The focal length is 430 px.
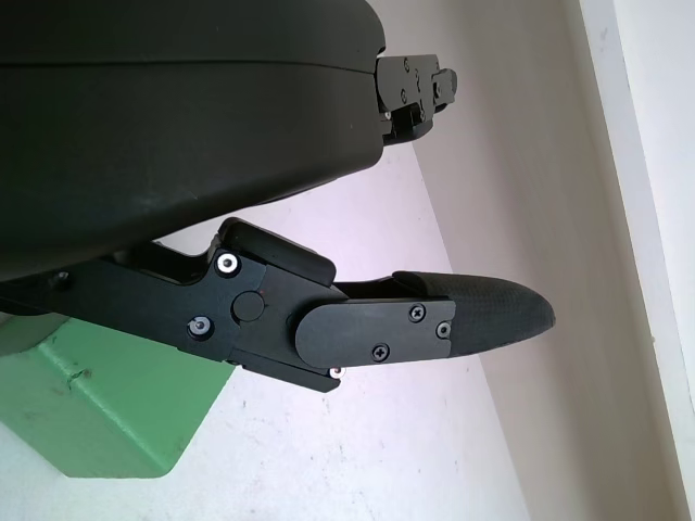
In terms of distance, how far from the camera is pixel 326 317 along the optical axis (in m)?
0.08

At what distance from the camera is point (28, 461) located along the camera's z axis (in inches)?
4.51

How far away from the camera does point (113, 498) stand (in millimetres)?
131

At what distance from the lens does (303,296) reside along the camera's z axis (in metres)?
0.08

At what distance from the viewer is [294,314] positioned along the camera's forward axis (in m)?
0.08

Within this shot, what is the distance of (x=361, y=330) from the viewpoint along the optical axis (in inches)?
3.18

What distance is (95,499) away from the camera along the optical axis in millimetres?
126
